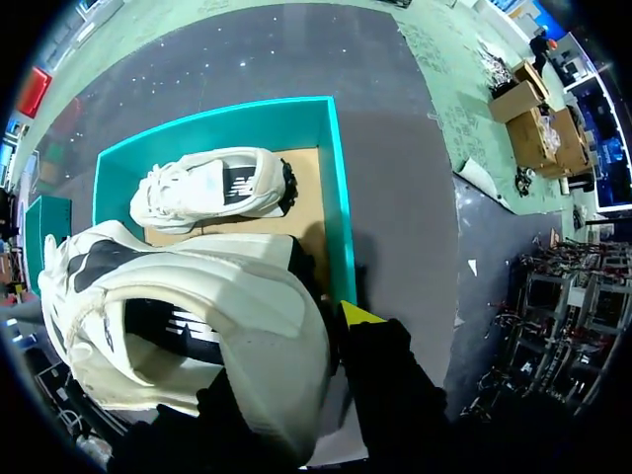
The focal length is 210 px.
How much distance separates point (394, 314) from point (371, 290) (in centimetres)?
7.2

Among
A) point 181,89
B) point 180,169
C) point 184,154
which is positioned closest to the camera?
point 180,169

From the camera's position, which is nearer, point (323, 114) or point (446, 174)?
point (323, 114)

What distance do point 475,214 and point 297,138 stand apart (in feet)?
4.91

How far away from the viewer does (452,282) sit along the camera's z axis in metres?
0.37

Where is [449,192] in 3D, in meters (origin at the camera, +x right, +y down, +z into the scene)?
(0.269, -0.073, 0.372)

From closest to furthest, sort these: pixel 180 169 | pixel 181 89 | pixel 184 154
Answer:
pixel 180 169
pixel 184 154
pixel 181 89

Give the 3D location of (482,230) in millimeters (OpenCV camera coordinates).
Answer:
(1219, 27, 1234)

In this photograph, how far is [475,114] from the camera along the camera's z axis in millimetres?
1280

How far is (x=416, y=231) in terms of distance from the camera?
0.36 m

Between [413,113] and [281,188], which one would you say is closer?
[281,188]

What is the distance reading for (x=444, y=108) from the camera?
1.24 metres

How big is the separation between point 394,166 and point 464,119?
1.58m

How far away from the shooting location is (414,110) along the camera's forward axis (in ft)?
1.21

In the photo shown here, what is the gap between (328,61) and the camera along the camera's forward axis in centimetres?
35.2

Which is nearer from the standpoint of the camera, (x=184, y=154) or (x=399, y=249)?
(x=184, y=154)

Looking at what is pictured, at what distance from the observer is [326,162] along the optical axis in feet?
0.87

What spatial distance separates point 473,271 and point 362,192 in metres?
1.42

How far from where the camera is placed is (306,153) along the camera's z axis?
0.34 m

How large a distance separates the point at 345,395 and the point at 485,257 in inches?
59.62

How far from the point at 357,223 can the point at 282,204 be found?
13.0cm

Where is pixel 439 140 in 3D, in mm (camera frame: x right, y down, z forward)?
(258, -187, 373)

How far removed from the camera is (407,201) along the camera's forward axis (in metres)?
0.36
